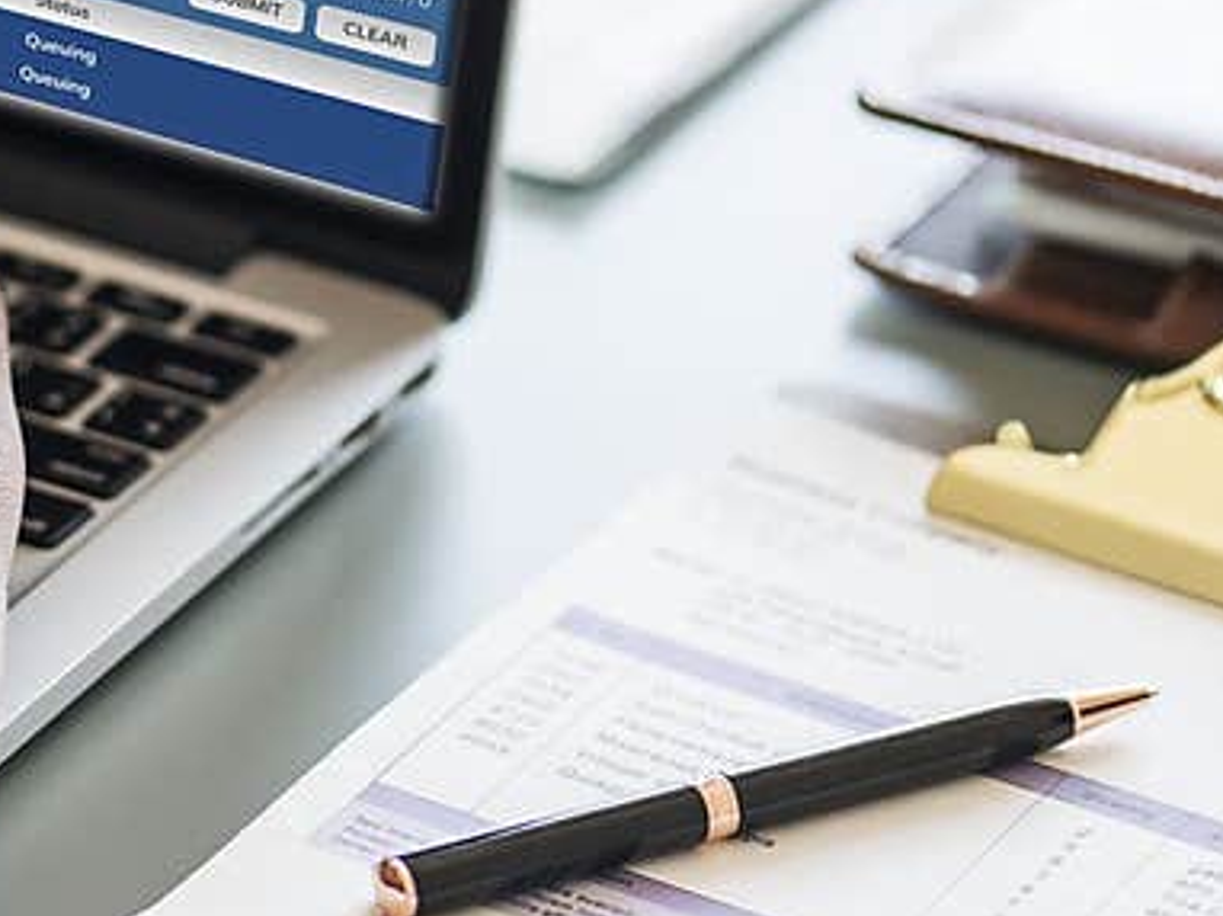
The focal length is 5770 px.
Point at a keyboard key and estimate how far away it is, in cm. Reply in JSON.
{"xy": [177, 366], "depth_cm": 105.8}
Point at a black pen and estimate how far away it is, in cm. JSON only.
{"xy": [734, 802], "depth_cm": 94.4}
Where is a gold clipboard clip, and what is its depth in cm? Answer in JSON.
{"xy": [1192, 491], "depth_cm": 103.5}
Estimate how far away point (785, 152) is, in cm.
121.5
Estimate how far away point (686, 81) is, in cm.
122.7
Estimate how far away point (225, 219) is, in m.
1.083
